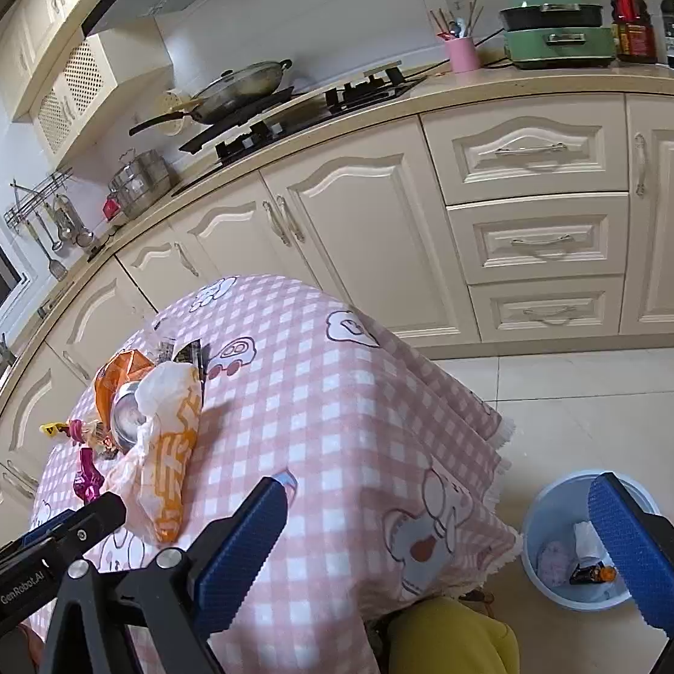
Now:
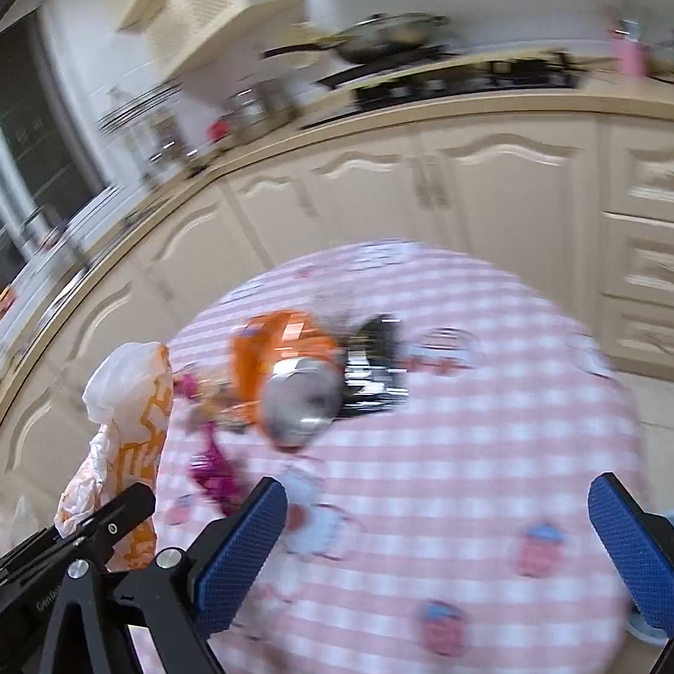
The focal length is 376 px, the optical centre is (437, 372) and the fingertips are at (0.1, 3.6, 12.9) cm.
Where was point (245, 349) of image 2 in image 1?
[102, 387]
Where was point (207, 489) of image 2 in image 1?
[85, 498]
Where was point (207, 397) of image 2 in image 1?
[89, 435]
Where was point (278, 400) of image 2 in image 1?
[119, 419]
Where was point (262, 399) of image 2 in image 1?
[113, 424]
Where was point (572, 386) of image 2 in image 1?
[318, 355]
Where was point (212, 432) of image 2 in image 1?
[87, 456]
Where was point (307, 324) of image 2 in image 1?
[140, 358]
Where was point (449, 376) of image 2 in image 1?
[234, 374]
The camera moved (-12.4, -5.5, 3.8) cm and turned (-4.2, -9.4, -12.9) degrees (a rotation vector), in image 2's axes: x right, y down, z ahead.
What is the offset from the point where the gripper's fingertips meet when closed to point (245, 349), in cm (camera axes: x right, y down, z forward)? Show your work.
In image 1: (102, 387)
Lens distortion: too large to triangulate
Estimated depth: about 26.2 cm
Right of the camera: about -14.8 cm
Down from the camera: about -1.8 cm
From the fingertips = (right, down, depth) - fingertips = (-14.8, -1.8, 26.2) - (0.1, 3.6, 12.9) = (-14.9, -5.4, 13.3) cm
Between the fingers? no
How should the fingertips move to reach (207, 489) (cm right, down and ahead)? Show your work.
In image 1: (85, 498)
Lens distortion: large, but it mostly cancels out here
Corrected for the turn = (85, 498) rotated by (4.2, 9.4, 12.9) degrees = (176, 391)
Parallax in y = 391 - 489 = -98 px
Pixels from centre = 391 - 372 = 19 px
Depth = (focal length * move down - pixels from centre * move ahead) / parallax = (376 * (-5.5) - 19 * 3.8) / (-98) = (-2068 - 72.2) / (-98) = -2140.2 / (-98) = 21.8 cm
Right of the camera: about -16.1 cm
Down from the camera: about 8.2 cm
From the fingertips = (right, down, depth) - fingertips = (-16.1, 8.2, 21.8) - (0.1, 3.6, 12.9) = (-16.2, 4.6, 8.9) cm
Between the fingers? no
